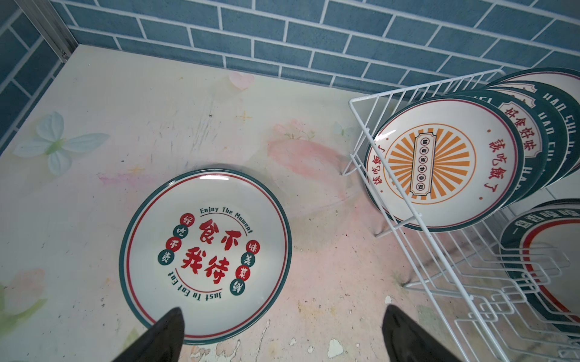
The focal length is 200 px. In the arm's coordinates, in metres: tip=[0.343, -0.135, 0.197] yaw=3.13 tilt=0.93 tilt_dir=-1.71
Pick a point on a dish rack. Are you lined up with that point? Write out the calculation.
Dish rack: at (456, 255)
Going straight down, the gripper lands at: (256, 308)
Error right in the image: about 0.329 m
Error up in the image: about 0.070 m
Image right, in the arm's axes = (cos(yaw), sin(yaw)) = (cos(3.13), sin(3.13)) = (-1.000, 0.012)
Image up, in the arm's axes = (-sin(yaw), cos(yaw)) = (-0.012, -1.000)
Move = error right * image right + error up * image up = 0.329 * (-1.000, 0.012) + 0.070 * (-0.012, -1.000) = (-0.330, -0.066) m
Target = tip + move = (0.343, -0.135) + (-0.330, -0.066) = (0.013, -0.201) m
Length of the move = sqrt((-0.330)^2 + (-0.066)^2) = 0.337 m
Lined up (within 0.02 m)? 0.337 >= 0.02, so no
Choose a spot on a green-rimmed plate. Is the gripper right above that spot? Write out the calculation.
Green-rimmed plate: at (204, 259)
Going straight down, the gripper lands at: (256, 308)
Error right in the image: about -0.068 m
Error up in the image: about 0.053 m
Image right, in the arm's axes = (cos(yaw), sin(yaw)) = (cos(3.13), sin(3.13)) = (-1.000, 0.012)
Image up, in the arm's axes = (-sin(yaw), cos(yaw)) = (-0.012, -1.000)
Move = error right * image right + error up * image up = -0.068 * (-1.000, 0.012) + 0.053 * (-0.012, -1.000) = (0.067, -0.054) m
Target = tip + move = (0.343, -0.135) + (0.067, -0.054) = (0.410, -0.189) m
Length of the move = sqrt(0.067^2 + (-0.054)^2) = 0.086 m
Lined up (within 0.02 m)? 0.086 >= 0.02, so no
